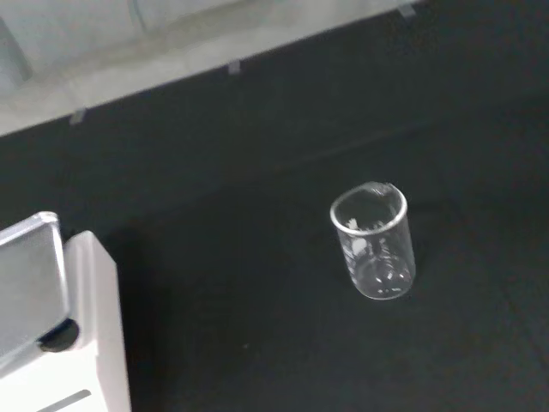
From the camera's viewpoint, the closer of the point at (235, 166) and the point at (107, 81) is the point at (235, 166).
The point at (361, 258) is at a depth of 38.2 centimeters.
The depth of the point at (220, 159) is 61.4 centimeters.
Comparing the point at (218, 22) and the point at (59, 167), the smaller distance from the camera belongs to the point at (59, 167).
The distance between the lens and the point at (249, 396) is 37.3 centimeters.
